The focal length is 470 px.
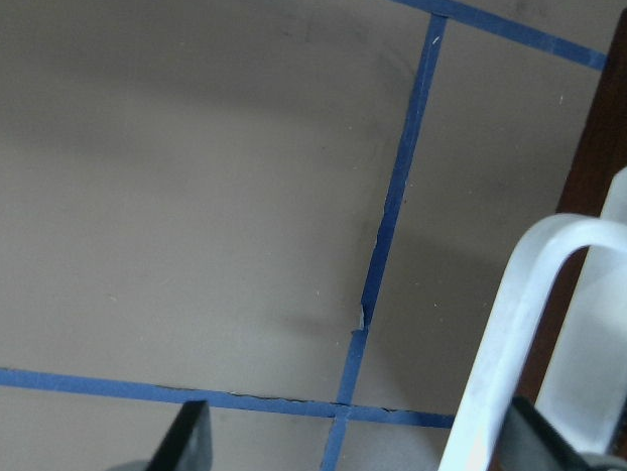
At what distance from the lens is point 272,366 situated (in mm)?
278

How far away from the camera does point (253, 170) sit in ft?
0.829

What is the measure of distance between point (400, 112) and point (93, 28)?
163 mm

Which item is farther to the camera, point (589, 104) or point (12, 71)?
point (589, 104)

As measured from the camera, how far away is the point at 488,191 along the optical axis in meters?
0.283

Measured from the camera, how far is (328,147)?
0.258 meters

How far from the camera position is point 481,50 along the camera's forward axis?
26.4cm

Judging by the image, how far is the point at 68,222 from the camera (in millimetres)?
240

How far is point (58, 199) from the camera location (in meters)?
0.237

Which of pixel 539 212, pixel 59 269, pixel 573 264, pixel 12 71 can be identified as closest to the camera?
pixel 573 264

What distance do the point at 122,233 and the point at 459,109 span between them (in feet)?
0.654

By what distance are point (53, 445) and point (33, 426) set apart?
0.016 meters

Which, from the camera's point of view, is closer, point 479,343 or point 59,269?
point 59,269

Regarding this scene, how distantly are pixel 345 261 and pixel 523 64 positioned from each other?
0.156 metres

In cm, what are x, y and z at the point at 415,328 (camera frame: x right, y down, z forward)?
(6.4, 5.8, 29.2)

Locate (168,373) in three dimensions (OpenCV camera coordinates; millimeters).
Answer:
(-82, 79, 266)

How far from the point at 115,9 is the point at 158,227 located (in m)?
0.108

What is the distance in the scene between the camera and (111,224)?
0.800ft

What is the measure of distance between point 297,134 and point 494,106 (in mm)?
118

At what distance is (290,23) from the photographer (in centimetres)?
24.1

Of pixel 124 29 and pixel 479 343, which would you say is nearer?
pixel 124 29

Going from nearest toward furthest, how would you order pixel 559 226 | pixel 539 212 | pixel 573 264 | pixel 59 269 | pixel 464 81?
pixel 559 226, pixel 573 264, pixel 59 269, pixel 464 81, pixel 539 212

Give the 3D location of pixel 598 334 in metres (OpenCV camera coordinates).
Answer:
(0.102, 0.035, 0.165)
